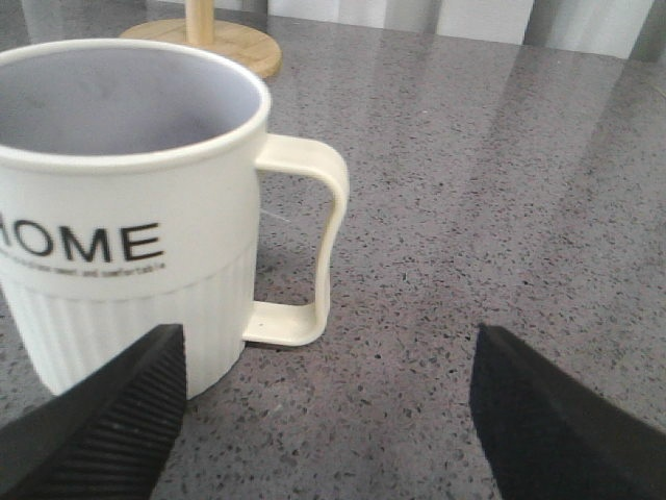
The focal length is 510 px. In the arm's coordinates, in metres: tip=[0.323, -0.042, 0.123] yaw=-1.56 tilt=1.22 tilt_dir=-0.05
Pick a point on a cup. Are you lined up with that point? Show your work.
Cup: at (137, 143)
Going straight down, the gripper lands at: (315, 495)
Error right in the picture ~ -0.073 m
Error up in the picture ~ 0.099 m
Picture right, in the arm's axes = (cos(yaw), sin(yaw)) = (cos(-1.56), sin(-1.56)) = (0.011, -1.000)
Picture up, in the arm's axes = (-sin(yaw), cos(yaw)) = (1.000, 0.011)
Move = error right * picture right + error up * picture up = -0.073 * (0.011, -1.000) + 0.099 * (1.000, 0.011) = (0.098, 0.074) m
Goal = tip + move = (0.323, -0.042) + (0.098, 0.074) = (0.421, 0.032) m
Length of the move = sqrt(0.098**2 + 0.074**2) = 0.123 m
Lined up (within 0.02 m)? 0.123 >= 0.02, so no
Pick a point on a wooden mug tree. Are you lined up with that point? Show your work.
Wooden mug tree: at (251, 47)
Going straight down, the gripper lands at: (315, 495)
Error right in the picture ~ -0.059 m
Error up in the picture ~ 0.366 m
Picture right, in the arm's axes = (cos(yaw), sin(yaw)) = (cos(-1.56), sin(-1.56)) = (0.011, -1.000)
Picture up, in the arm's axes = (-sin(yaw), cos(yaw)) = (1.000, 0.011)
Move = error right * picture right + error up * picture up = -0.059 * (0.011, -1.000) + 0.366 * (1.000, 0.011) = (0.365, 0.063) m
Goal = tip + move = (0.323, -0.042) + (0.365, 0.063) = (0.688, 0.021) m
Length of the move = sqrt(0.365**2 + 0.063**2) = 0.370 m
Lined up (within 0.02 m)? 0.370 >= 0.02, so no
